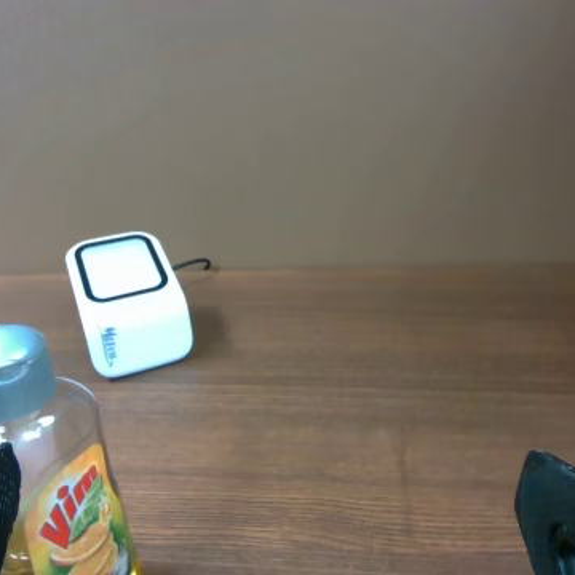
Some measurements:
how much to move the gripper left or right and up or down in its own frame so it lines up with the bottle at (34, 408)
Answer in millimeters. 86 millimeters left / 48 millimeters down.
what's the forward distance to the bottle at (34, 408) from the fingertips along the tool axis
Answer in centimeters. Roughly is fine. 8 centimeters.
